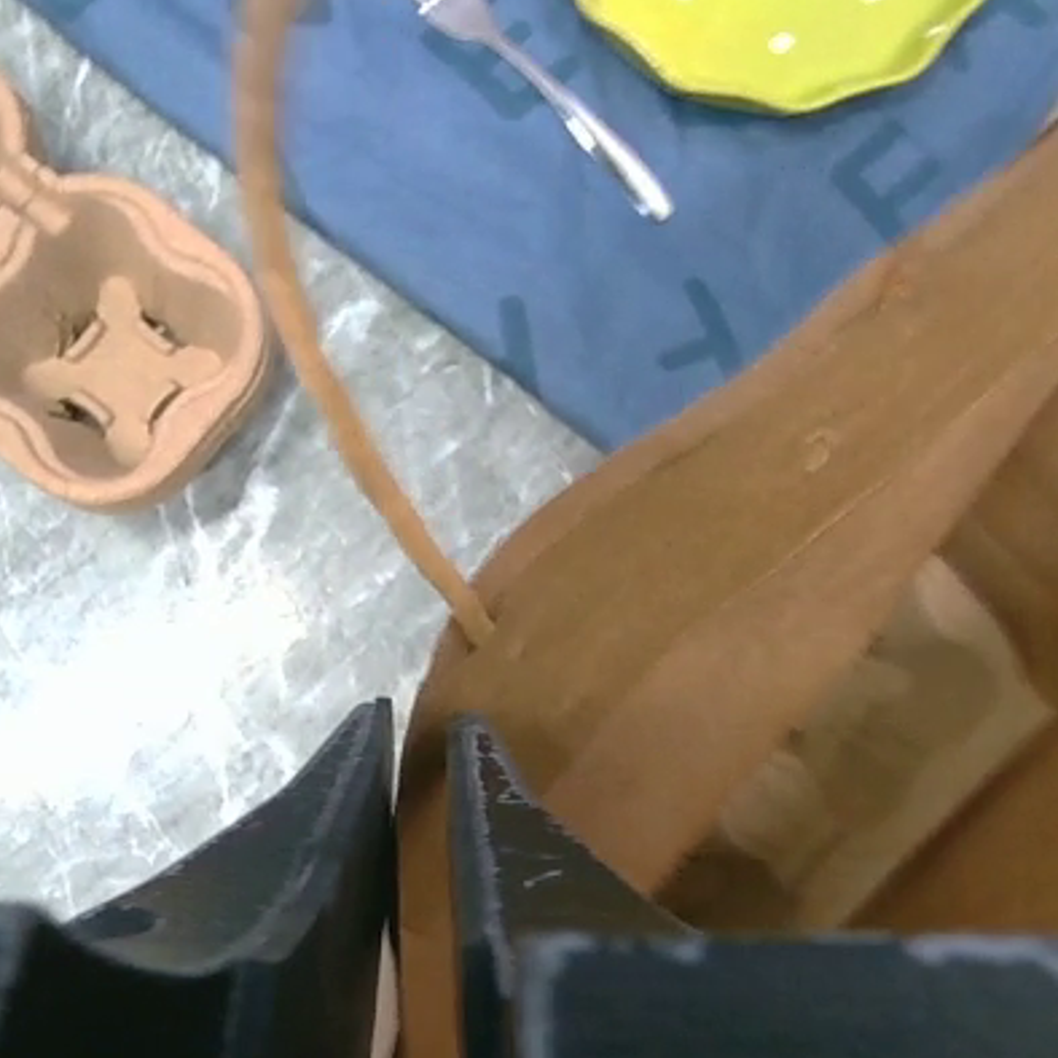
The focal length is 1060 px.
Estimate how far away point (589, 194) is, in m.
0.432
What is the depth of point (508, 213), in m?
0.426
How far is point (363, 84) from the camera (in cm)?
43.0
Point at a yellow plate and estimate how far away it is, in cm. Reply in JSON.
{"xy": [793, 36], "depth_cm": 44.2}
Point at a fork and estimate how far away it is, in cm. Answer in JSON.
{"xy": [452, 4], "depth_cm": 43.8}
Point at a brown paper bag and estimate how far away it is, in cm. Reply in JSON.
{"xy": [726, 573], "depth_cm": 17.0}
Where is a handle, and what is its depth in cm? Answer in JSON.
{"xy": [589, 130], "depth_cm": 43.5}
